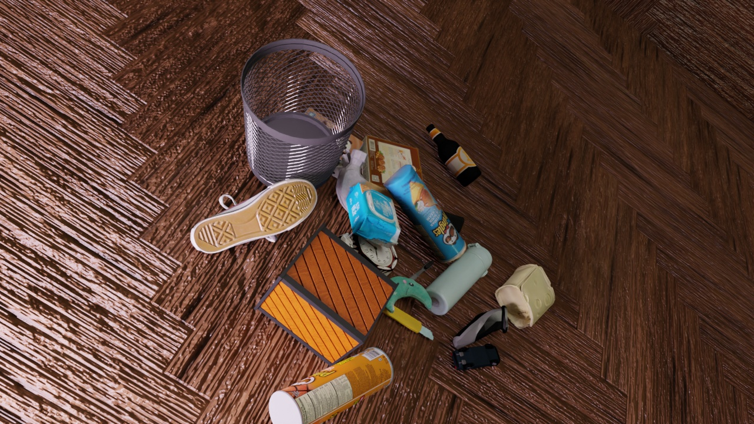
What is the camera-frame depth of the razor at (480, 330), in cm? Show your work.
Edge pixels: (453, 337), (508, 318)
True size across the view: about 12.1 cm
Size in pixels = sqrt((508 - 453)^2 + (337 - 318)^2) = 58 px
Focal length: about 540 px
Depth = focal length * true size / size in pixels = 540 * 12.1 / 58 = 112.7 cm
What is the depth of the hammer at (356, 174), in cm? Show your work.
Edge pixels: (344, 150), (460, 229)
True size across the view: about 31.2 cm
Size in pixels = sqrt((460 - 344)^2 + (229 - 150)^2) = 140 px
Depth = focal length * true size / size in pixels = 540 * 31.2 / 140 = 120.3 cm
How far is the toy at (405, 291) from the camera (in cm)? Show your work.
Edge pixels: (385, 305), (432, 305)
True size across the view: about 9.3 cm
Size in pixels = 432 - 385 = 47 px
Depth = focal length * true size / size in pixels = 540 * 9.3 / 47 = 106.9 cm
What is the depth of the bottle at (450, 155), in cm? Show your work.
Edge pixels: (428, 125), (474, 181)
True size across the view: about 18.4 cm
Size in pixels = sqrt((474 - 428)^2 + (181 - 125)^2) = 72 px
Depth = focal length * true size / size in pixels = 540 * 18.4 / 72 = 138.0 cm
